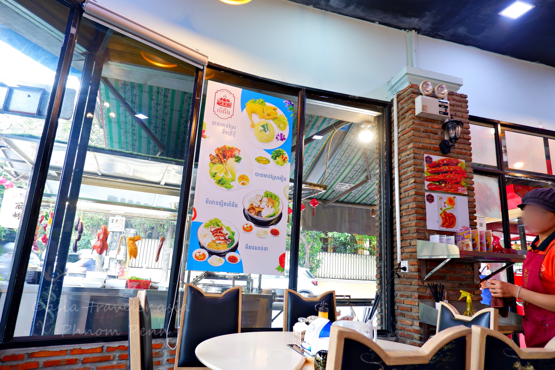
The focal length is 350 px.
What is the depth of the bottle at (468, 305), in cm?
248.2
